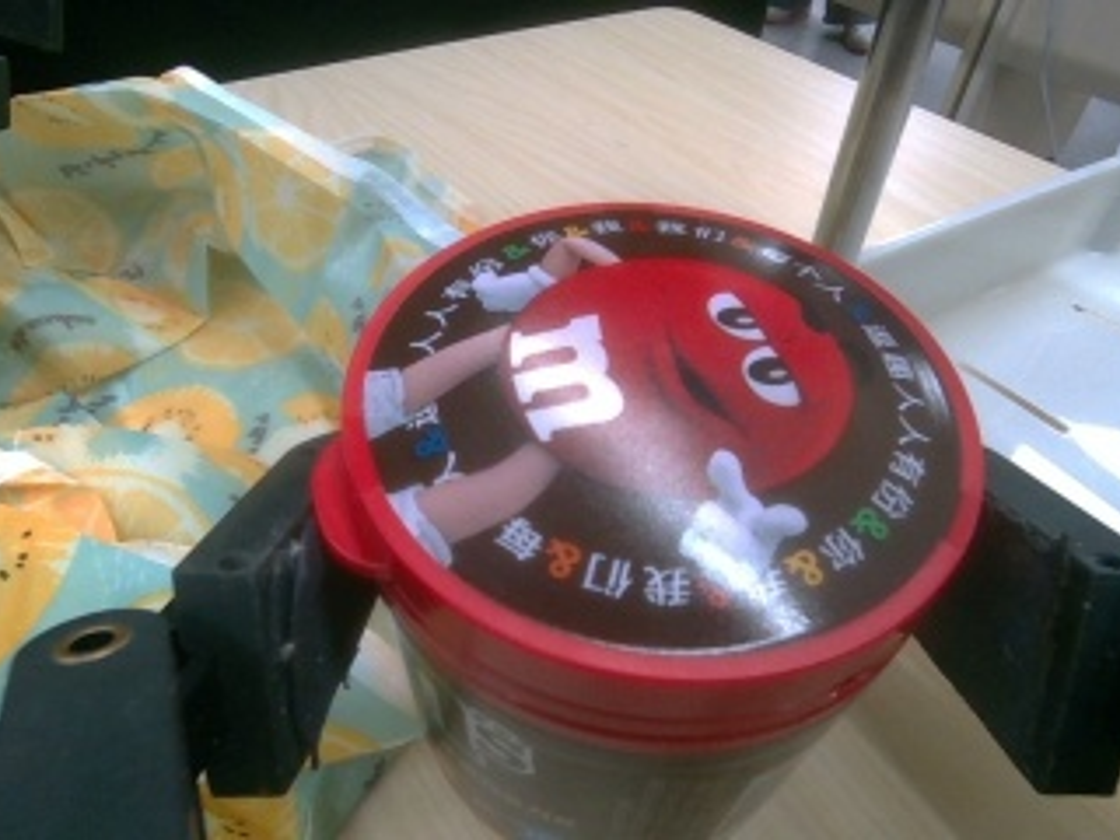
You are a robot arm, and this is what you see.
Question: Can I get the width of the red lid?
A: 2.6 cm
B: 6.0 cm
C: 3.9 cm
D: 1.7 cm
Answer: B

Question: What depth does the camera see the red lid at?
A: 3.5 cm
B: 15.2 cm
C: 7.3 cm
D: 32.0 cm
Answer: C

